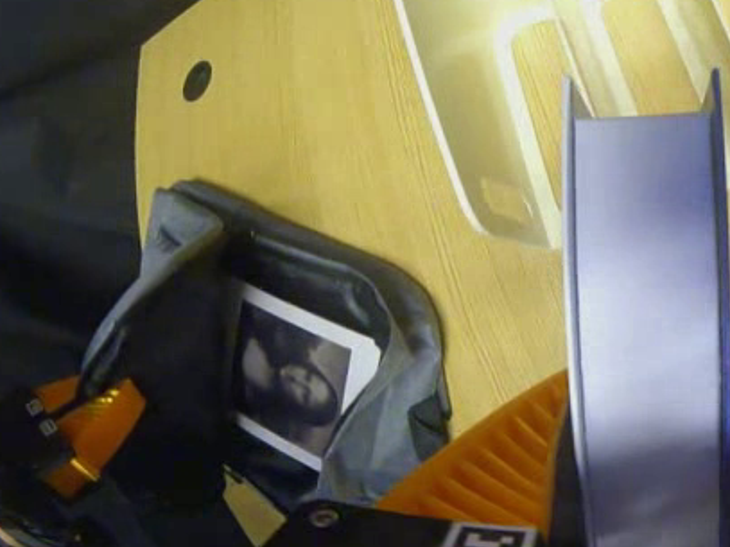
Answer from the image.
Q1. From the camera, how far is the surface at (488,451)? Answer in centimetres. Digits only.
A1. 12.1

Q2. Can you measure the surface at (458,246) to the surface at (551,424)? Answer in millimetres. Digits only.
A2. 328

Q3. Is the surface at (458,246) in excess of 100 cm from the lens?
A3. nope

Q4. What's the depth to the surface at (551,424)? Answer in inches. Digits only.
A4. 5.0

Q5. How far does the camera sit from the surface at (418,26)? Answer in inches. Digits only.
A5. 11.9

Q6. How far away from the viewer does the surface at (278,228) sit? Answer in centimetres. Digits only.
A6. 52.5

